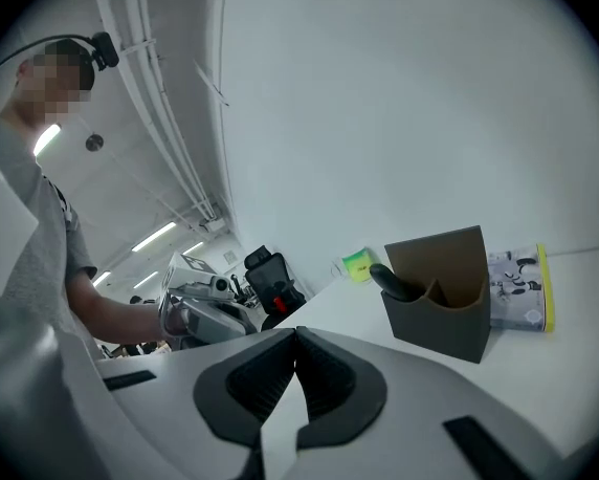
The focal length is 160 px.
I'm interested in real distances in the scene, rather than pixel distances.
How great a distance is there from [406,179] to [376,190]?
95mm

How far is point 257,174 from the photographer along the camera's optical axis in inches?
41.75

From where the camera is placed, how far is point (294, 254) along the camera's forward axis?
4.214 ft

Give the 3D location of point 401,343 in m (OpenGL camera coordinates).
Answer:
(0.185, -0.183, -0.223)

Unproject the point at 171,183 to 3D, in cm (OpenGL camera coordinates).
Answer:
(-286.0, 130.2, -289.0)

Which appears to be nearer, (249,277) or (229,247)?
(249,277)

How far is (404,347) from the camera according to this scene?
211 millimetres

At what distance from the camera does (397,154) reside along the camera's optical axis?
1.002ft

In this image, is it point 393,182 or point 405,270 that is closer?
point 405,270

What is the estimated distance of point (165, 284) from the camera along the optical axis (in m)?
0.174

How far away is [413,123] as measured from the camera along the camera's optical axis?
0.237 m

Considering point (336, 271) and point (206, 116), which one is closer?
point (336, 271)

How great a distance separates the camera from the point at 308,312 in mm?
548

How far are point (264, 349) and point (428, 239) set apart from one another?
24.0 centimetres

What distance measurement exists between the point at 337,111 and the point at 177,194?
429.2 cm

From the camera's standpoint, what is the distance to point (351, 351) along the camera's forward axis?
6.6 cm

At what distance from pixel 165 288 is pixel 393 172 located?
1.619 feet

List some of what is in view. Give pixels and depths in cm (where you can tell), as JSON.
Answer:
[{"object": "boxy matte container", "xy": [447, 322]}, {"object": "rounded black remote control", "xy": [395, 282], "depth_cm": 20.8}]
